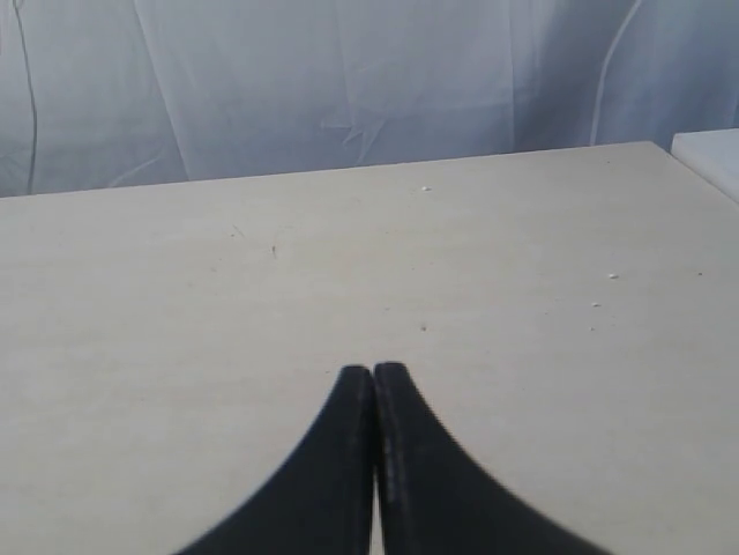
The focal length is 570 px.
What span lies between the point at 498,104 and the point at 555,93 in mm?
75

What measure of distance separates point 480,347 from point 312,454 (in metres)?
0.33

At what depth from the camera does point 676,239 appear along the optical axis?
0.49 metres

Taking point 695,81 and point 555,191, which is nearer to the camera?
point 555,191

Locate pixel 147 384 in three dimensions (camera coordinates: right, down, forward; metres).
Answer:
(-0.154, 0.091, 0.399)

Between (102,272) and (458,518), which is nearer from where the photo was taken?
(458,518)

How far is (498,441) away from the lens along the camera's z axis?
332 mm

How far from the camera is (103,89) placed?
0.75m

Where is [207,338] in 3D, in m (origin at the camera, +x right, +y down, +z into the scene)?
(-0.123, 0.064, 0.436)

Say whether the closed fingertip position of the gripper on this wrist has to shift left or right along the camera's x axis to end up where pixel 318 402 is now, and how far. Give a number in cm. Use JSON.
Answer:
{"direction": "left", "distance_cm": 3.4}

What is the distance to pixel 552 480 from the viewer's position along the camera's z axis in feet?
1.01

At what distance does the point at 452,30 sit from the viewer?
2.314ft

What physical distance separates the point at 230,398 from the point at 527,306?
0.23 meters

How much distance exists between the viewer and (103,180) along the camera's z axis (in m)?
0.83

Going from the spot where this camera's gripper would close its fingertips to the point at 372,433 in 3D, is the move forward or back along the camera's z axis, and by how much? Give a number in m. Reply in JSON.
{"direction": "back", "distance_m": 0.023}

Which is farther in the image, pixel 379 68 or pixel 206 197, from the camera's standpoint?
pixel 379 68

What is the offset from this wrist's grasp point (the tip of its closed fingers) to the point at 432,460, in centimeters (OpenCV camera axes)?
(0.7, -0.5, -4.0)

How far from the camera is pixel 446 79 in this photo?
29.19 inches

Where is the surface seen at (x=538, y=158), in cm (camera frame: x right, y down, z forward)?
(19.9, -11.1, 66.8)

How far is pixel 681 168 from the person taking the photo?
2.008ft

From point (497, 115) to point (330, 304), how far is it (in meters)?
0.44

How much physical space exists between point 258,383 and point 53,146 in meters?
0.59

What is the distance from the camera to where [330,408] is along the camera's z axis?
3.81 inches

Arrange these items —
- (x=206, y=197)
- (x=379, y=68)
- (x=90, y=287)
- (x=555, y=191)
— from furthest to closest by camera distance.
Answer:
(x=379, y=68), (x=206, y=197), (x=555, y=191), (x=90, y=287)

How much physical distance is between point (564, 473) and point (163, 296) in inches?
13.52

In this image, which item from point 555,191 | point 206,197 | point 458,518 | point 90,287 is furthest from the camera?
point 206,197

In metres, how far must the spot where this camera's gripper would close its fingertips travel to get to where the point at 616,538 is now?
0.22
